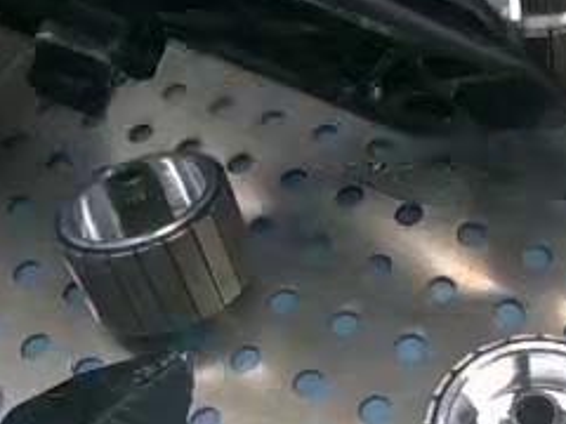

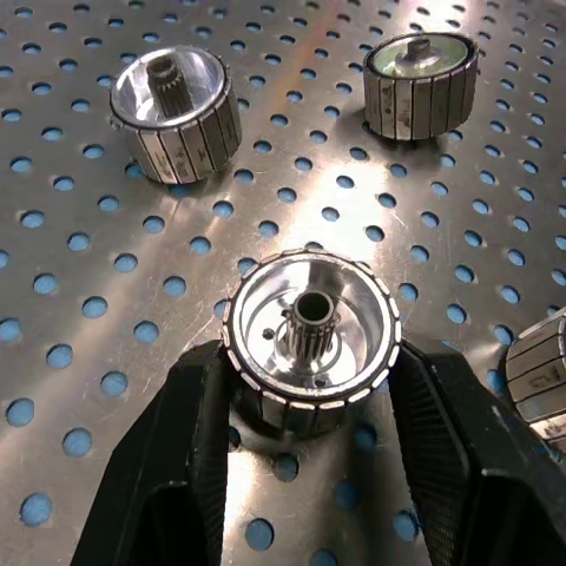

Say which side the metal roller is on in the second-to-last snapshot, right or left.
Left.
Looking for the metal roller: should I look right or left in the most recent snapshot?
Right.
